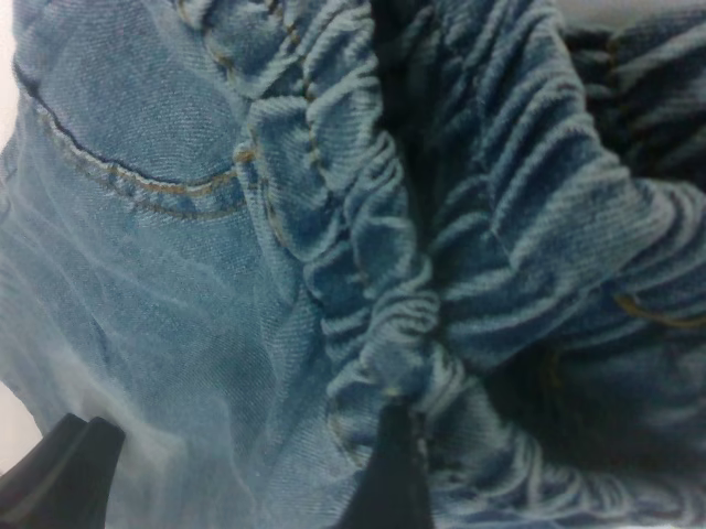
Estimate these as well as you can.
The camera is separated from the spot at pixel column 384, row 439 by four inches.
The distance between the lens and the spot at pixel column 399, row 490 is four inches.
